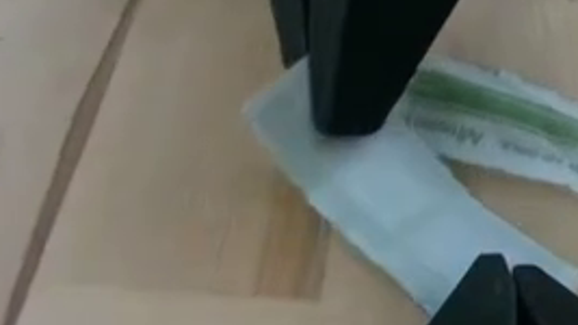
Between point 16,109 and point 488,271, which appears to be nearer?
point 488,271

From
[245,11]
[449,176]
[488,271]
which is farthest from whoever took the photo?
[245,11]

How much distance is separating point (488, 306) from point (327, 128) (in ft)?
0.132

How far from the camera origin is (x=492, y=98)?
5.07 inches

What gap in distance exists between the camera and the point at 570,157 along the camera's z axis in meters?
0.120

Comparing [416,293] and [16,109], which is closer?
[416,293]

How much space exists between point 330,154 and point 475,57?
1.53 inches

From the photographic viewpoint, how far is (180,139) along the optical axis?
0.426 feet

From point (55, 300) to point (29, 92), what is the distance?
0.042 metres

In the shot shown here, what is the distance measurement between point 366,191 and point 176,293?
3.3 centimetres

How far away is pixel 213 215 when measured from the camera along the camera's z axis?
0.121 metres

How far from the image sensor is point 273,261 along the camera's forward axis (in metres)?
0.115

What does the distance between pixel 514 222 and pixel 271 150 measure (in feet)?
0.141

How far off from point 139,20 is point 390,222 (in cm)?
6.6

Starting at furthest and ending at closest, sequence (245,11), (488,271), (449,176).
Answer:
(245,11) → (449,176) → (488,271)

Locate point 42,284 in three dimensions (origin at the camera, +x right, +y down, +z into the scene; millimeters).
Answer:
(-36, 19, 117)

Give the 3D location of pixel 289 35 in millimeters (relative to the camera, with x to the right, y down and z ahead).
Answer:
(0, -20, 117)

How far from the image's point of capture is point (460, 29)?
5.53 inches

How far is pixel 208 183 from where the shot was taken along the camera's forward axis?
0.124 meters

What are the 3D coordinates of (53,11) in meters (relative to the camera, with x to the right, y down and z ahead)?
(-0.044, -0.029, 0.150)

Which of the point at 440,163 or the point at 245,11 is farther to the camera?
the point at 245,11

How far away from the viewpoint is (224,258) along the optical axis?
0.380 ft

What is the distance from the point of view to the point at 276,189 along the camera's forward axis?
12.2cm
